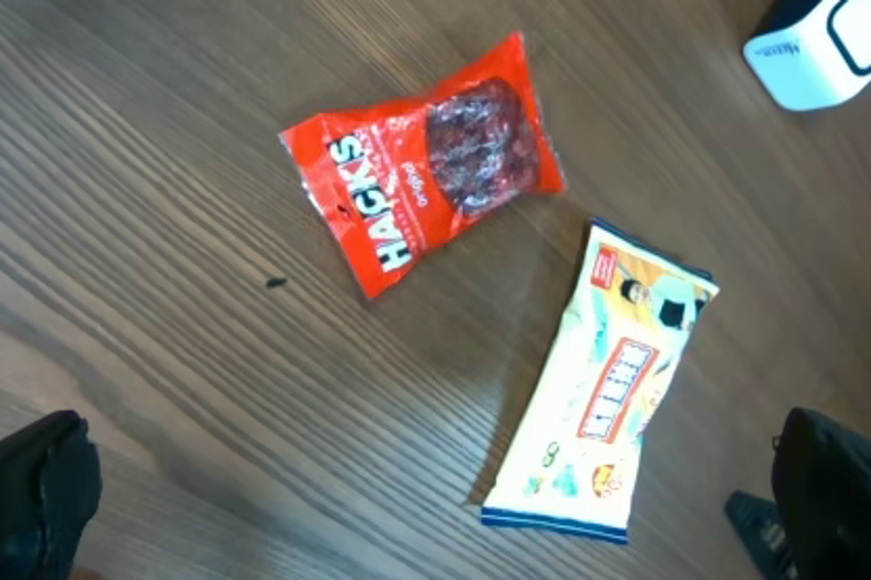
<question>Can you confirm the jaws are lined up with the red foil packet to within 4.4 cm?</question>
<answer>no</answer>
